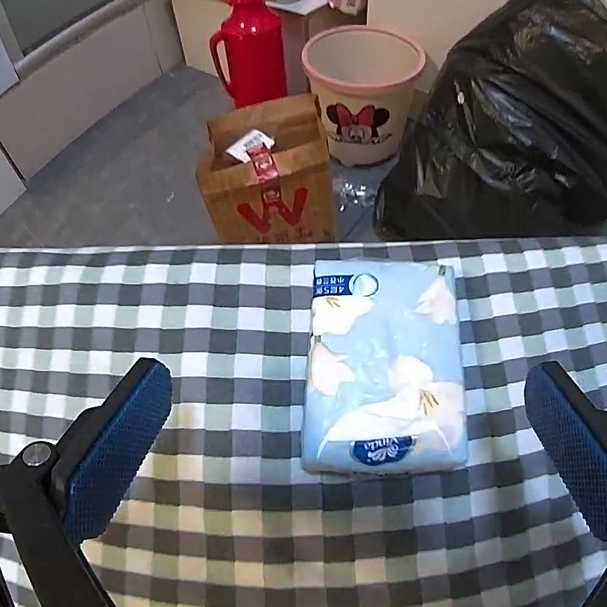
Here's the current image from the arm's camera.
Width-wise, the blue tissue pack comes in at 5 cm.
In camera coordinates, the red flask has a depth of 73 cm.
The blue tissue pack lies at roughly 13 cm from the camera.
The estimated distance from the black rubbish bag at (532, 132) to the red flask at (251, 30) is 53 cm.
